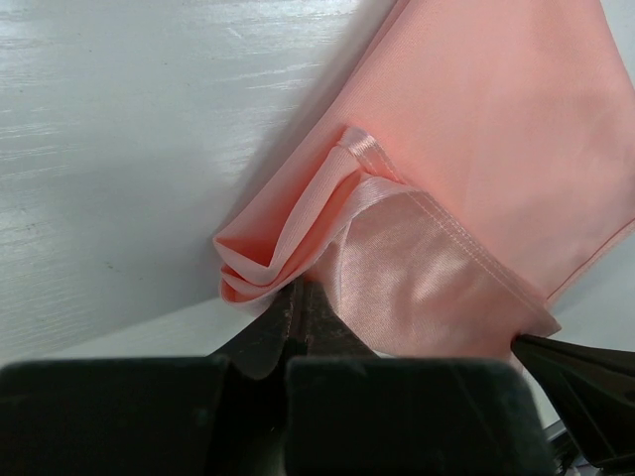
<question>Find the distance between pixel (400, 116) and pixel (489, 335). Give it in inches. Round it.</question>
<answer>Looks like 7 inches.</answer>
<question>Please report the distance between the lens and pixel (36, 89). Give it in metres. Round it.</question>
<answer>It's 0.09 metres away.</answer>
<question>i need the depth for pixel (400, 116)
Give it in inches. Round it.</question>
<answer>It's 6 inches away.</answer>
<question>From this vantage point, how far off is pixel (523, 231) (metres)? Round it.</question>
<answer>Pixel (523, 231) sits about 0.22 metres away.</answer>
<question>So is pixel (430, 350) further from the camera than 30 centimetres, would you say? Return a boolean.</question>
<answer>false</answer>
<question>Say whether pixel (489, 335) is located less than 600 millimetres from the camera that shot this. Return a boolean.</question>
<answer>true</answer>
